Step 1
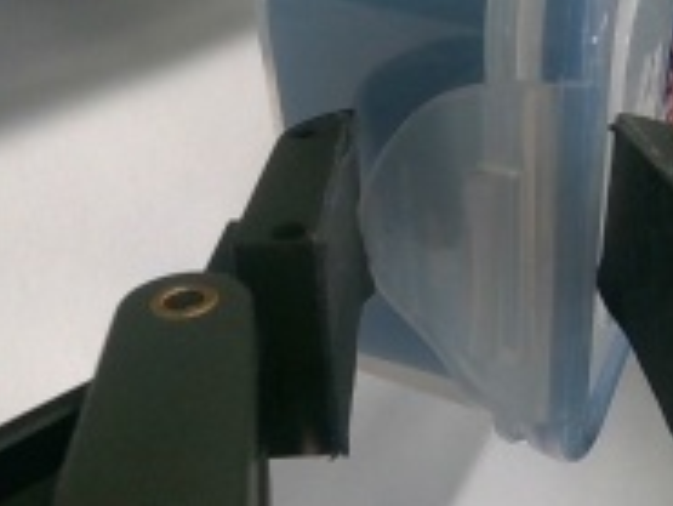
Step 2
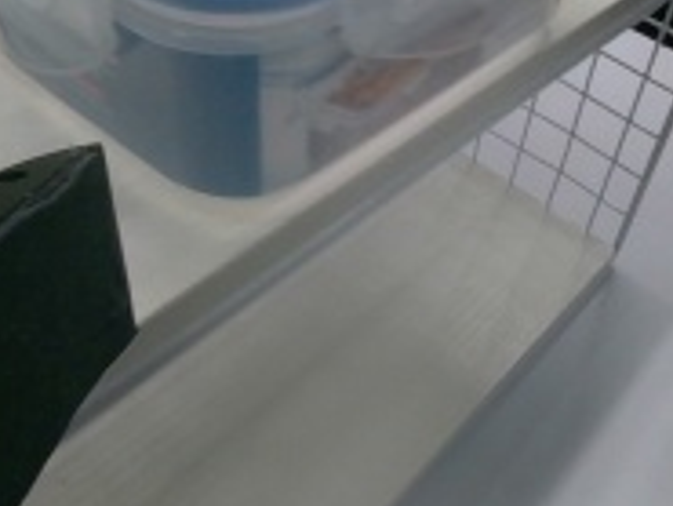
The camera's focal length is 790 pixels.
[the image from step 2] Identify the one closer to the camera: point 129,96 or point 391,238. point 129,96
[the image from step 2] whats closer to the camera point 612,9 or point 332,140 Point 332,140.
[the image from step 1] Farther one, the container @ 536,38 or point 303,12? Probably point 303,12.
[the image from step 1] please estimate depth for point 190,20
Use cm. Somewhere near 29.8 centimetres.
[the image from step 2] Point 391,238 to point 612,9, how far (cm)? About 20.7 centimetres.
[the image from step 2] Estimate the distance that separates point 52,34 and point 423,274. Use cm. About 26.3 centimetres, straight-line.
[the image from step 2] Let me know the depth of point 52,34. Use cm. Depth: 13.8 centimetres.
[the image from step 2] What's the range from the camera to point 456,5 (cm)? About 14.2 centimetres from the camera.
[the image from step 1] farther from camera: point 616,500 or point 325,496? It would be point 616,500.
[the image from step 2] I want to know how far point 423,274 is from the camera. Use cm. Approximately 38.0 centimetres.
